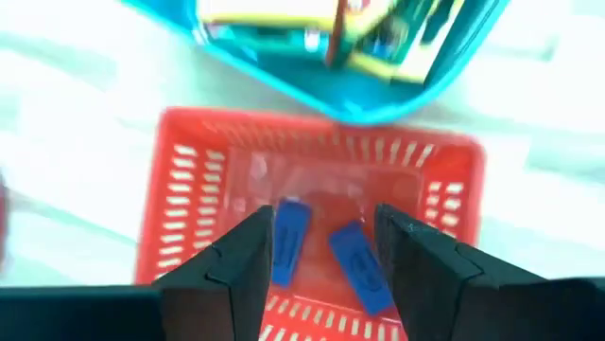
<question>right shift needed to reach the red slatted plastic basket @ (x=189, y=189)? Return a boolean.</question>
<answer>false</answer>
<question>Would a 40 mm advance of the TCP along its approach vector fall short of the red slatted plastic basket @ (x=189, y=189)? Return a boolean.</question>
<answer>true</answer>
